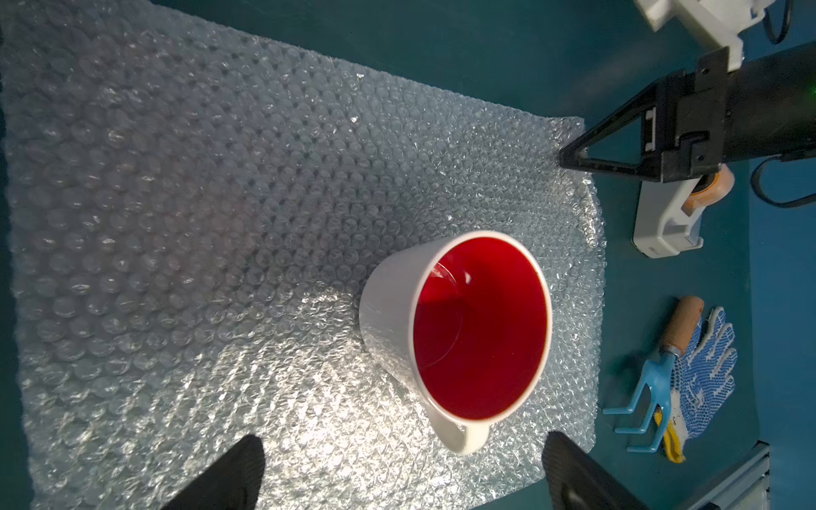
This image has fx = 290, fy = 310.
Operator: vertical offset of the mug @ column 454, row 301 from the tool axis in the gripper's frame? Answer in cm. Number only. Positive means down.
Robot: 3.2
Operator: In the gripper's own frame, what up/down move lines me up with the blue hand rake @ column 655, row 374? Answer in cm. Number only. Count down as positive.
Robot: 15.1
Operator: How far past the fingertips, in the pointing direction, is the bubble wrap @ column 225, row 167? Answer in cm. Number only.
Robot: 9.8
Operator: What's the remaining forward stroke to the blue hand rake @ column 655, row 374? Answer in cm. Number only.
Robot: 16.1
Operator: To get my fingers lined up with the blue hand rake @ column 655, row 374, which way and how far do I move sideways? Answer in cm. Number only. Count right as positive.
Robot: 27.2
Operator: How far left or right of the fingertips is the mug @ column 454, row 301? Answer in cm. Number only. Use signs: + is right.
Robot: 3.8
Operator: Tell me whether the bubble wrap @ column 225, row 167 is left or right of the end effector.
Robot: left
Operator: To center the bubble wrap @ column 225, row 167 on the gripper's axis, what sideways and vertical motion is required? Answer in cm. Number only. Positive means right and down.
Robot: [-9.7, -6.2]
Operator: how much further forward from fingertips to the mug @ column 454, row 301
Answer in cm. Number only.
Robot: 11.5
